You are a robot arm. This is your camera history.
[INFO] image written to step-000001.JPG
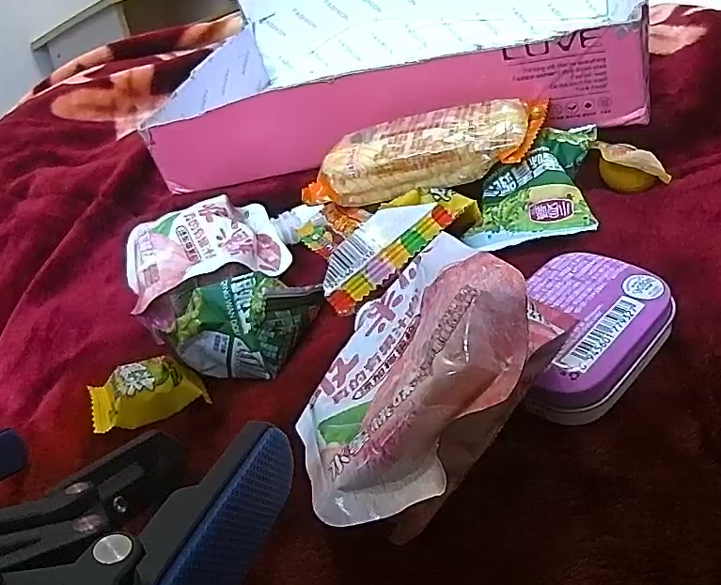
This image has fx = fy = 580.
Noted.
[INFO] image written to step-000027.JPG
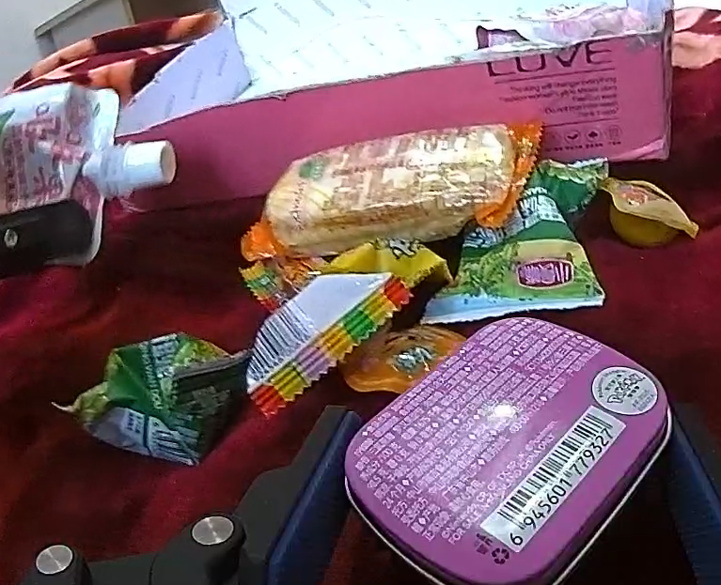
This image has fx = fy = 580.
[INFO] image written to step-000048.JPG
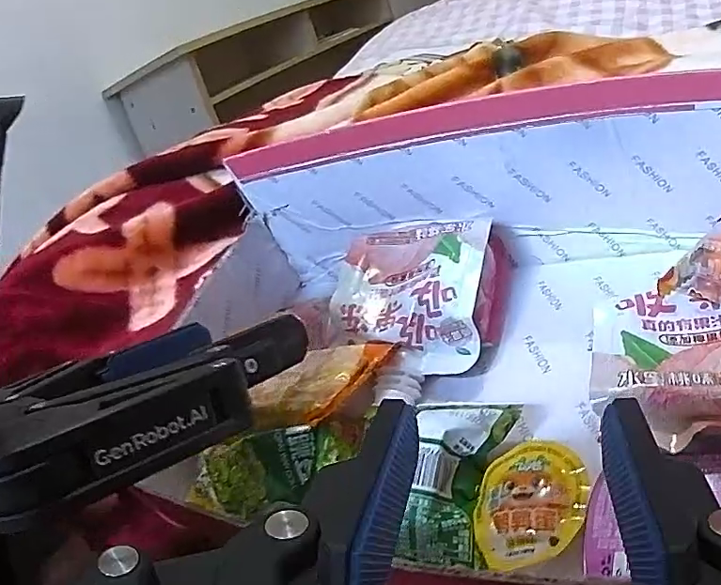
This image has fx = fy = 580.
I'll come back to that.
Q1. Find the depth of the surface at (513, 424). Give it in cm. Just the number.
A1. 18.7

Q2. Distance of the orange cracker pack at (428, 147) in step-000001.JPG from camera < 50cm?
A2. Yep

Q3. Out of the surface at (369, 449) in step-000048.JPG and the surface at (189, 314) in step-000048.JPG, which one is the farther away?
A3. surface at (189, 314) in step-000048.JPG

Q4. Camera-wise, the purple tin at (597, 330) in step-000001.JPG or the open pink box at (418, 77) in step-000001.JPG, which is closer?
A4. purple tin

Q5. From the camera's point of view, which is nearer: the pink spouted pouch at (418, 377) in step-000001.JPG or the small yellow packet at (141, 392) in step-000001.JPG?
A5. pink spouted pouch

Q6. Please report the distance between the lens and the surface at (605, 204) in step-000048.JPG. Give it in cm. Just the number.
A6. 22.9

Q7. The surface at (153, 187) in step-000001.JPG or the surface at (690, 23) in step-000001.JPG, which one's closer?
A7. surface at (690, 23) in step-000001.JPG

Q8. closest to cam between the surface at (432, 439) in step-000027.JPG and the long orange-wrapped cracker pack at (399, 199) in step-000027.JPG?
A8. surface at (432, 439) in step-000027.JPG

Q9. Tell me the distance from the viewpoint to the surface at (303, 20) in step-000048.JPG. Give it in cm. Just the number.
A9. 172.3

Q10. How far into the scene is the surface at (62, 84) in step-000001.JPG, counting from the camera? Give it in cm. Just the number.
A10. 53.3

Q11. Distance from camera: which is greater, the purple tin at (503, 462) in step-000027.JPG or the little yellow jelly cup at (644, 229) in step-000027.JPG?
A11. little yellow jelly cup

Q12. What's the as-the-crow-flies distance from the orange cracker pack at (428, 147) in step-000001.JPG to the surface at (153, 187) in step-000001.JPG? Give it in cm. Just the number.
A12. 22.2

